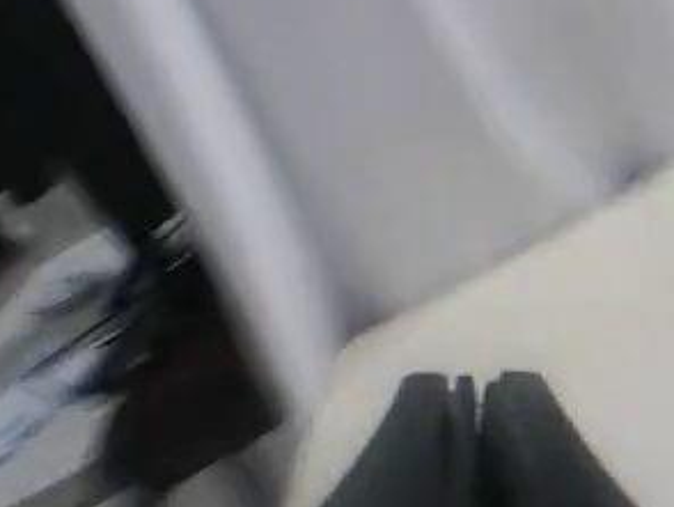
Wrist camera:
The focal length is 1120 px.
**Question:** Checking: how far is the spot at (x=533, y=1) from my camera right now, in m? Just the number.
**Answer:** 0.641

**Question:** Give me the depth of the spot at (x=604, y=152). I need it in m. Just the number.
**Answer:** 0.680

**Question:** How far back from the lens is the spot at (x=633, y=246), in m? Just the number.
**Answer:** 0.620

**Question:** Could you estimate how far the spot at (x=354, y=324) is from the camera, in m? Just the number.
**Answer:** 0.758

**Question:** Depth of the spot at (x=519, y=102) from the viewer, in m? Just the number.
**Answer:** 0.671

